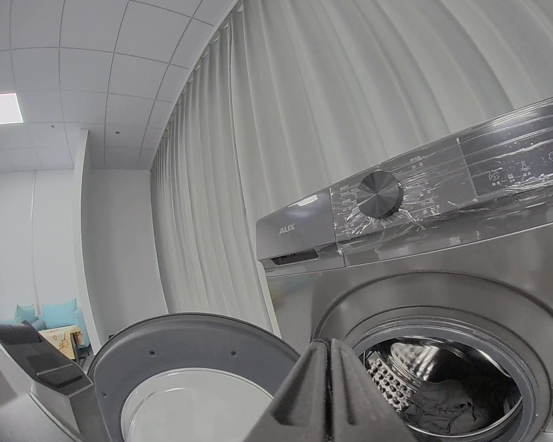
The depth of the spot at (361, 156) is 76.9 cm.
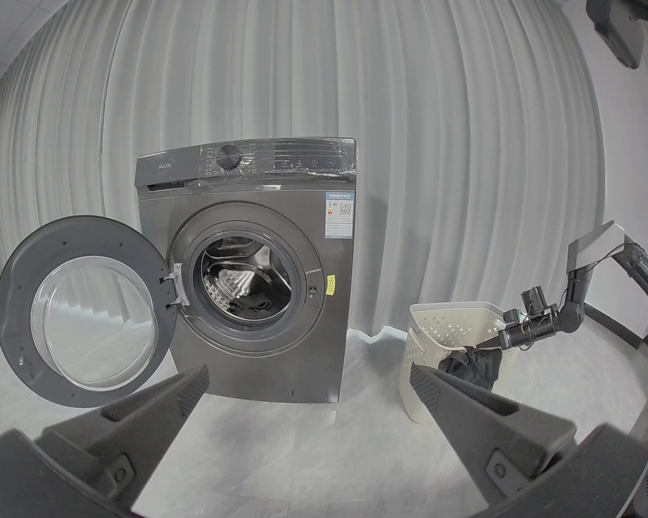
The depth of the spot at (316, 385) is 65.7 cm.
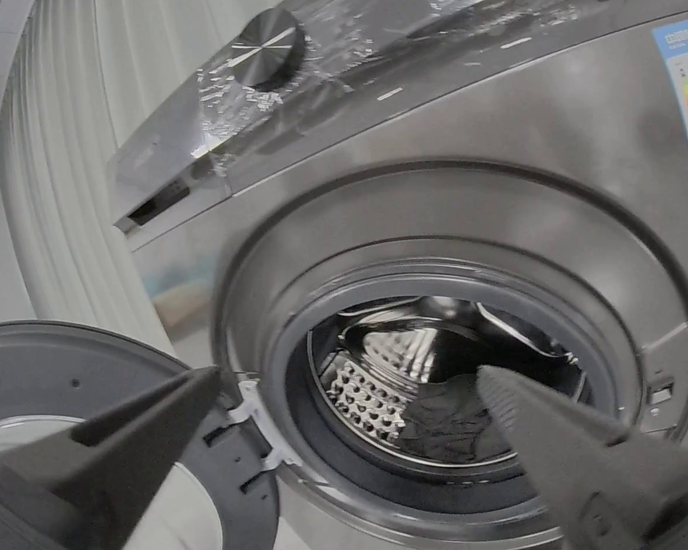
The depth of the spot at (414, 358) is 57.9 cm.
